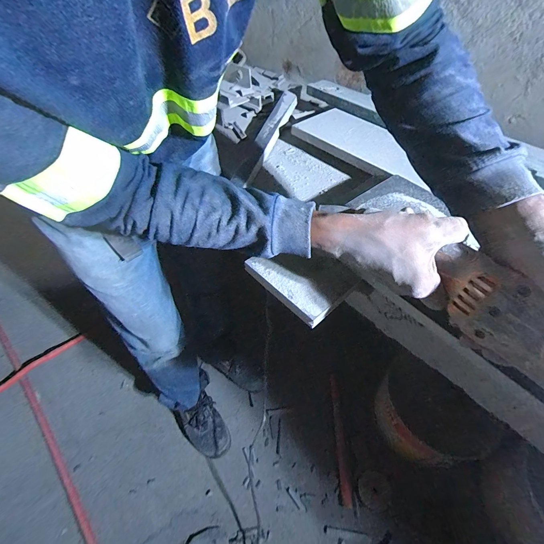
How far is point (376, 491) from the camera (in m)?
0.827
